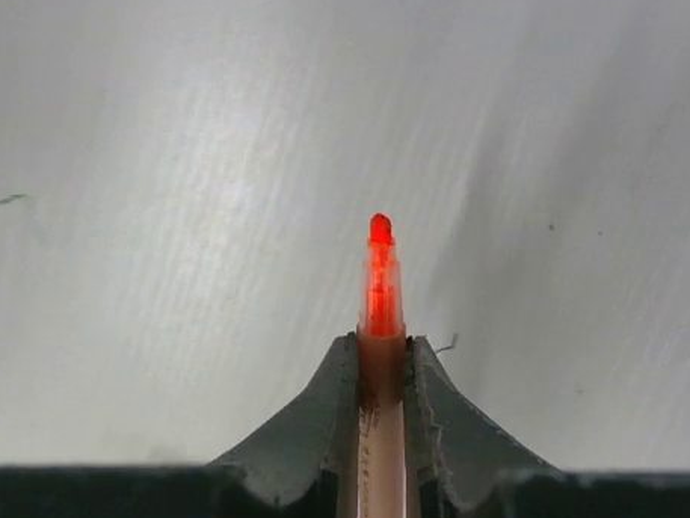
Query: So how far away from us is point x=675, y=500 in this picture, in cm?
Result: 3.2 cm
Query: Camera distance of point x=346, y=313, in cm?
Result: 19.2 cm
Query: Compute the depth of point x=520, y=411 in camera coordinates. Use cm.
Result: 19.0 cm
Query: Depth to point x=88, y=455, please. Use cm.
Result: 22.4 cm
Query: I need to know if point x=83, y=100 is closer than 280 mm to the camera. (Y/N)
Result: Y
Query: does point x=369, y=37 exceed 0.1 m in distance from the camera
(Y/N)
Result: Y
